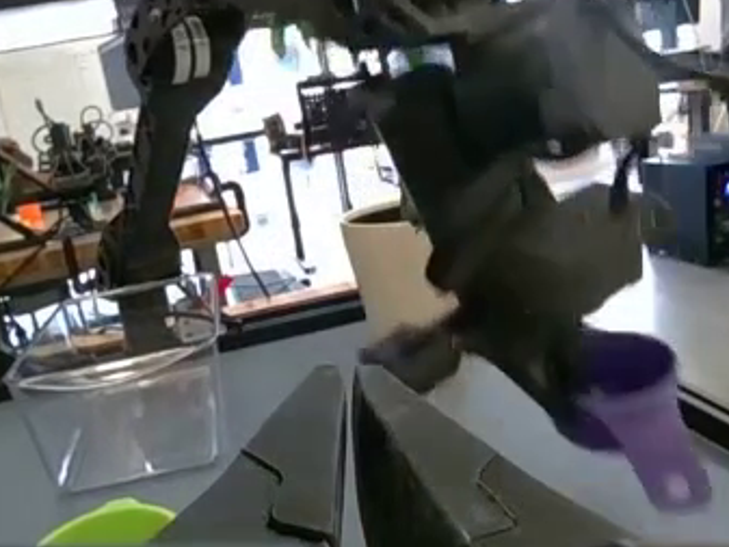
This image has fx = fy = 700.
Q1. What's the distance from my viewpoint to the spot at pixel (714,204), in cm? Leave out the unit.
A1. 438.6

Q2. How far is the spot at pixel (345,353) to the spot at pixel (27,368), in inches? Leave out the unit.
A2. 13.6

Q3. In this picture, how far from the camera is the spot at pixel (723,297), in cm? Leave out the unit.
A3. 397.6

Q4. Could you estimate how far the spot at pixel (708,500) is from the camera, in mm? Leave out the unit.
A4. 407

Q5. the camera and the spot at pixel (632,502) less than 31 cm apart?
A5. No

